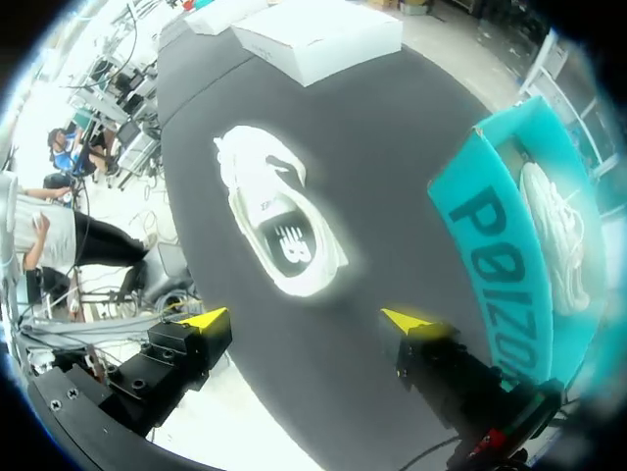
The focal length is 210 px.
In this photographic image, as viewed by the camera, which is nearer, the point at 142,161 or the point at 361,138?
the point at 361,138

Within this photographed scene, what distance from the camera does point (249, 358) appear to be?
28.7 cm

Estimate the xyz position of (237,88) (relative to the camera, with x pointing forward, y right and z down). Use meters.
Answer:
(0.384, -0.168, -0.355)

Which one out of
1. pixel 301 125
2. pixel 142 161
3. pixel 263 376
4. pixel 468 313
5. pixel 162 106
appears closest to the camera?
pixel 468 313

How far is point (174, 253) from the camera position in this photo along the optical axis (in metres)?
1.009

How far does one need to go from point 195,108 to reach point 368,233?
20.44 inches

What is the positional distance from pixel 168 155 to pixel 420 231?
22.04 inches

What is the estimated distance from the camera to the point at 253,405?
985 mm

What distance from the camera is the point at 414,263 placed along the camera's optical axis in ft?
0.860

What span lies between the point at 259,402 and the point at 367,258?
4.243ft

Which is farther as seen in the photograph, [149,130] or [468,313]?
[149,130]

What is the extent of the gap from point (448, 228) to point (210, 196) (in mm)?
400

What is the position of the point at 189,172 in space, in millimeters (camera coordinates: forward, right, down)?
(369, -247, -135)

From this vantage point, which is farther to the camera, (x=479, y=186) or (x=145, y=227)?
(x=145, y=227)

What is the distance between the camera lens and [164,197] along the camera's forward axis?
1.364m

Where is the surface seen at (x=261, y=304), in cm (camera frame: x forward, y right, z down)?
(29.7, -7.0, 10.3)

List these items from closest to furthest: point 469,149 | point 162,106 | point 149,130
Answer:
1. point 469,149
2. point 162,106
3. point 149,130

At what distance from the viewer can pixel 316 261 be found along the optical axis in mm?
197

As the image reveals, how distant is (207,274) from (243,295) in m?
0.080

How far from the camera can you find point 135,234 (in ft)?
4.620

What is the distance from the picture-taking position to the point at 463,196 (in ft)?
0.615

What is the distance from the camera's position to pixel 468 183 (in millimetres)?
168

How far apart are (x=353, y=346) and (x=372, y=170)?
0.262m
